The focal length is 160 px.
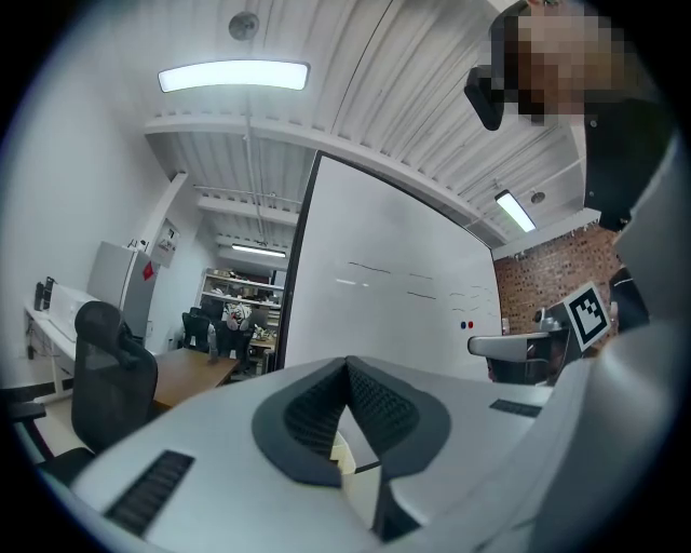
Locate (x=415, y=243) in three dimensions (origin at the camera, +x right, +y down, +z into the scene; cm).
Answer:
(24.5, -11.4, 55.3)

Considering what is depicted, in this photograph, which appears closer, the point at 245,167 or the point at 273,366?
the point at 273,366

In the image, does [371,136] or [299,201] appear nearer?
[371,136]

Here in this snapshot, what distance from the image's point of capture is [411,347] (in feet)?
1.415

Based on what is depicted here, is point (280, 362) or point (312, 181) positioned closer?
point (280, 362)

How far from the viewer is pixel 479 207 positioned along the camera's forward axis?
226.7cm

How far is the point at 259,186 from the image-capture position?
219.8cm

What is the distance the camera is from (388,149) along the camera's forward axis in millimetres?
1622

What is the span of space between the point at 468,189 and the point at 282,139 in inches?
102.15

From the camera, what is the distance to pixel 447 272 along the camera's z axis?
0.603 meters

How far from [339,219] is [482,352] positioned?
0.418 m

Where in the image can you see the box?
(340,456)

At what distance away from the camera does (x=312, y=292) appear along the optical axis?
35.4cm

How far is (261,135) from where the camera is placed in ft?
4.064

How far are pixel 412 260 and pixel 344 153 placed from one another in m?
1.615

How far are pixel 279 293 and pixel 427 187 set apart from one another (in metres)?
4.219

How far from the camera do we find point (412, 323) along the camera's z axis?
455 mm

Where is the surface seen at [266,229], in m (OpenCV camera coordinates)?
(-1.850, -1.052, 3.446)
